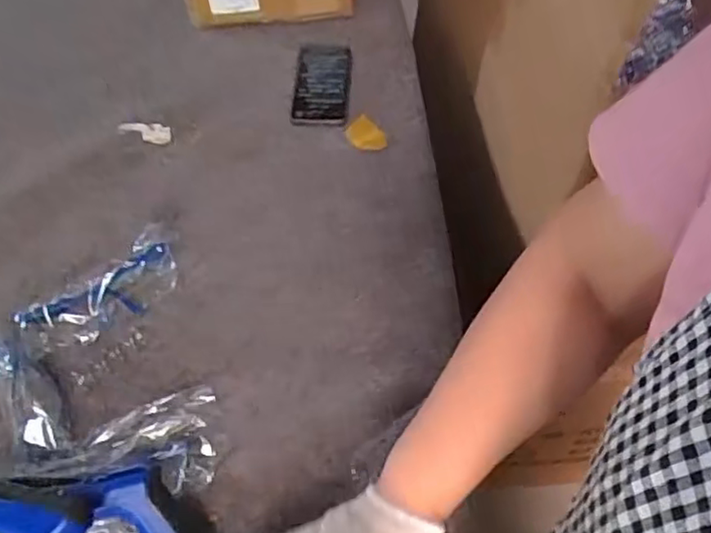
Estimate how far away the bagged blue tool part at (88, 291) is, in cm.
67.7
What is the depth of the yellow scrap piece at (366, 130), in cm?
86.2
